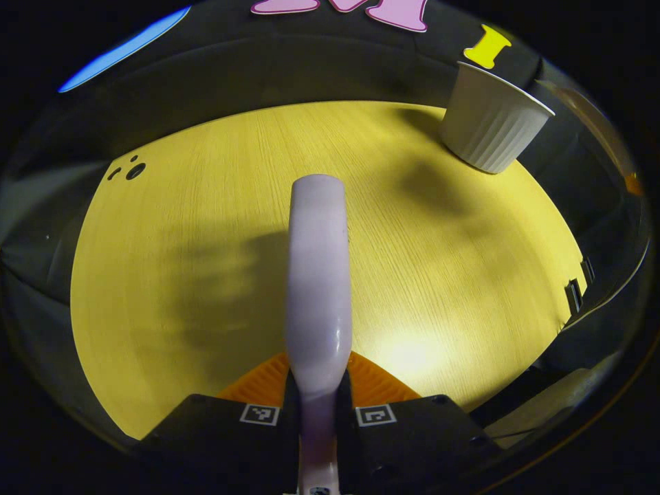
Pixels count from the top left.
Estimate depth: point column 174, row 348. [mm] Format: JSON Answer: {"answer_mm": 153}
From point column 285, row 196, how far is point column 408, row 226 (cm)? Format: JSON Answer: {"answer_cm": 14.0}
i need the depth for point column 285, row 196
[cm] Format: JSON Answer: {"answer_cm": 23.4}
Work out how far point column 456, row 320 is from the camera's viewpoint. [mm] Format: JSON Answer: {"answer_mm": 185}
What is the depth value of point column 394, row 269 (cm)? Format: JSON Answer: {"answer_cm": 20.6}
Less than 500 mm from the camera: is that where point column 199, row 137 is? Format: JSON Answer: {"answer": true}
